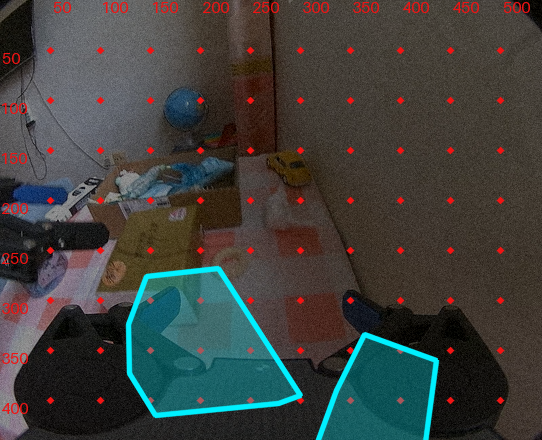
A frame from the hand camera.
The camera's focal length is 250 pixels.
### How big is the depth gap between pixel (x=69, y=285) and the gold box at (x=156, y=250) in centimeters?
3.9 cm

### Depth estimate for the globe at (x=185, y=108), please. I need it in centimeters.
97.2 cm

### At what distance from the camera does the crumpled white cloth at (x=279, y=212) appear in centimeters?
31.6 cm

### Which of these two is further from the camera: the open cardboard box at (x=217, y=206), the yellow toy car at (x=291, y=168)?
the yellow toy car

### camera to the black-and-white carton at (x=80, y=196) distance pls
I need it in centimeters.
42.9 cm

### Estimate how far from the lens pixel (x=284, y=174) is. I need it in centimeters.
43.1 cm

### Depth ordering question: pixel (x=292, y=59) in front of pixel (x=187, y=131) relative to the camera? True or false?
true

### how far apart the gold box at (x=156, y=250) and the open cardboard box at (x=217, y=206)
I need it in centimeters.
11.2 cm

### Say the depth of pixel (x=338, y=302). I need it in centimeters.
24.9 cm

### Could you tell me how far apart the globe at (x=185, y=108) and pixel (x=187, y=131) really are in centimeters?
13.9 cm

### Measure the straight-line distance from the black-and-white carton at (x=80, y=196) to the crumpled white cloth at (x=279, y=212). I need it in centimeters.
42.8 cm

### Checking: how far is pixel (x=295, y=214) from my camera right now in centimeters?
36.9 cm

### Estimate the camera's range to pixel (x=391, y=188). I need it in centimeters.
19.8 cm

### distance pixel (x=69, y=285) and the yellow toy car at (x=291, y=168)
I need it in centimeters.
40.0 cm

